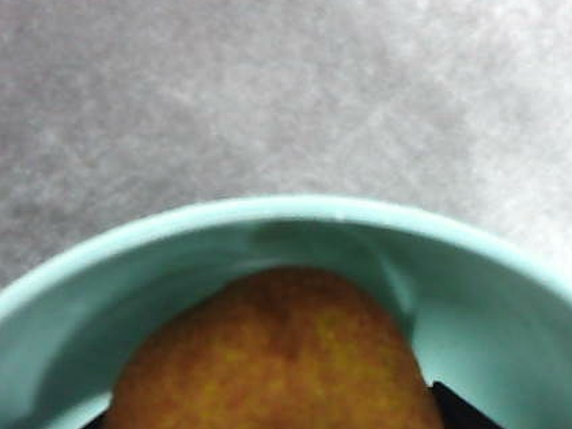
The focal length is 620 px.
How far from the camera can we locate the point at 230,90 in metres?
0.129

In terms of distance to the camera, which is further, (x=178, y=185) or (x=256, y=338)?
(x=178, y=185)

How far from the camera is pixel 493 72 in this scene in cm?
13.1

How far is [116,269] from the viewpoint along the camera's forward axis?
0.308ft

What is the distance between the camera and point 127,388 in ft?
0.313

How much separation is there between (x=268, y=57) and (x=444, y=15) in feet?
0.121

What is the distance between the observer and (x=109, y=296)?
0.335 feet

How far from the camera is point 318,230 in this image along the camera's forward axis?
4.17 inches

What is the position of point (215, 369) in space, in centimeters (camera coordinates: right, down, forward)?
(-1.0, 2.3, 9.0)

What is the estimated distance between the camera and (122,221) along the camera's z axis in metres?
0.134

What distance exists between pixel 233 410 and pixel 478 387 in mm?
55

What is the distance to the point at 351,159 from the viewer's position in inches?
5.23

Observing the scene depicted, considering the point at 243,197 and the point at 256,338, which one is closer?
the point at 256,338

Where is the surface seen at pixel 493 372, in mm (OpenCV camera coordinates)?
(39, 29, 113)

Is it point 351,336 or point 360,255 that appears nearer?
point 351,336

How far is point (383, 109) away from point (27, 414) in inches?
3.57

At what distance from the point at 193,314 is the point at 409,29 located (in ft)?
0.241
